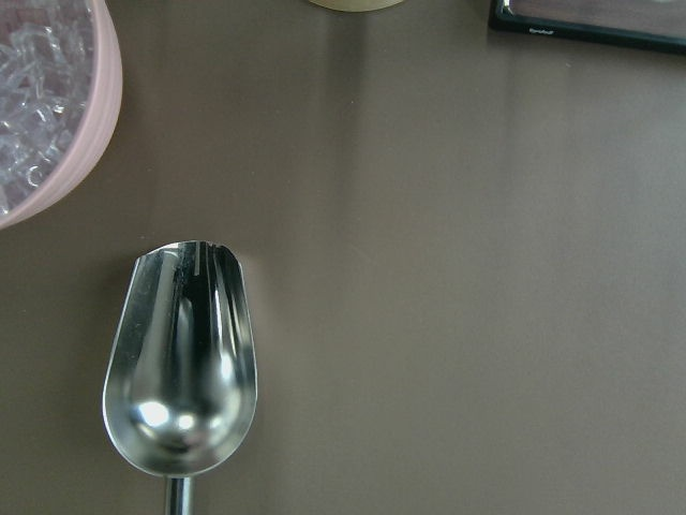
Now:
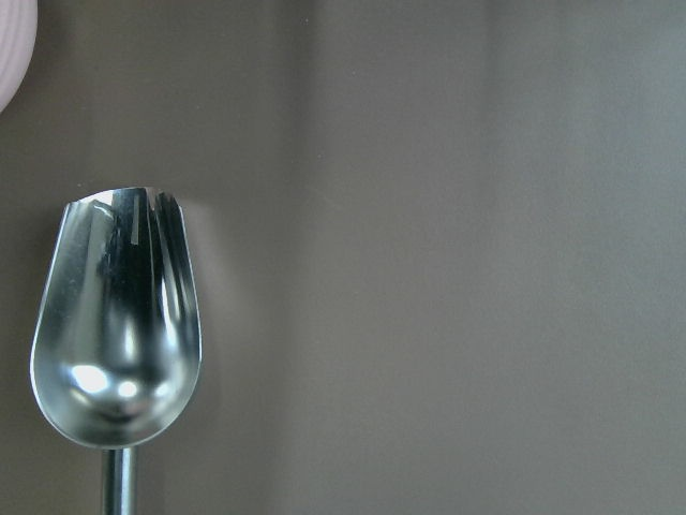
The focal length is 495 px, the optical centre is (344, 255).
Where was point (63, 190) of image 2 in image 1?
[127, 241]
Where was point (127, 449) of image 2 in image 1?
[187, 478]
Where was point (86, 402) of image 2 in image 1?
[150, 435]
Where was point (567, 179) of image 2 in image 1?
[571, 246]
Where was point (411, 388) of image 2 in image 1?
[432, 423]
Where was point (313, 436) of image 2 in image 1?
[345, 464]
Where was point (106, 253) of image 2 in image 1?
[170, 300]
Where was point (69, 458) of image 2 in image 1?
[121, 483]
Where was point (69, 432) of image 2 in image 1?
[136, 462]
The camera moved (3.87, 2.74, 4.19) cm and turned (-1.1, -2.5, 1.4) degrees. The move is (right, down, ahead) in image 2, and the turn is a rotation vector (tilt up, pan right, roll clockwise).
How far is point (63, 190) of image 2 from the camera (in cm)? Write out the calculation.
Same point in image 1: (127, 241)
Lens distortion: small
With the camera's turn undone = (127, 241) rotated by (1.1, 2.5, -1.4) degrees = (152, 237)
Disparity in x = 152 − 63 = 89 px
Pixels from centre = 152 − 344 = -192 px
Depth = (focal length × move right − pixels from centre × move ahead) / disparity = (495 × 3.87 − (-192) × 4.19) / 89 = (1915.65 − (-804.48)) / 89 = 2720.13 / 89 = 30.6 cm
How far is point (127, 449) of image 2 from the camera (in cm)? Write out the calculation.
Same point in image 1: (187, 478)
Lens distortion: small
With the camera's turn undone = (187, 478) rotated by (1.1, 2.5, -1.4) degrees = (217, 467)
Disparity in x = 217 − 127 = 90 px
Pixels from centre = 217 − 344 = -127 px
Depth = (focal length × move right − pixels from centre × move ahead) / disparity = (495 × 3.87 − (-127) × 4.19) / 90 = (1915.65 − (-532.13)) / 90 = 2447.78 / 90 = 27.2 cm
